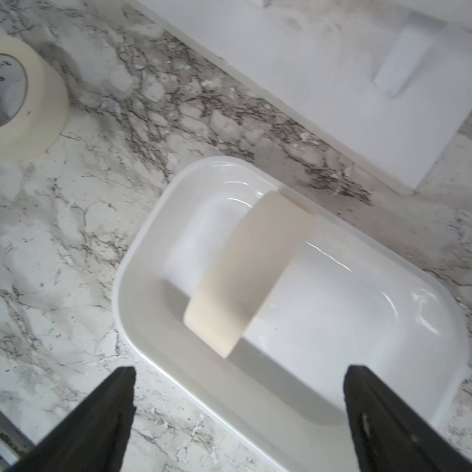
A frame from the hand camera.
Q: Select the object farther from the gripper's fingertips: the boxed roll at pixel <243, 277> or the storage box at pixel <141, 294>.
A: The storage box.
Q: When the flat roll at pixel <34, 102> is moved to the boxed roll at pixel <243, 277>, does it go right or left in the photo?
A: Right.
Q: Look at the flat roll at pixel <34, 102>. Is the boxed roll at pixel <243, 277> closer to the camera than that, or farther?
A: Closer.
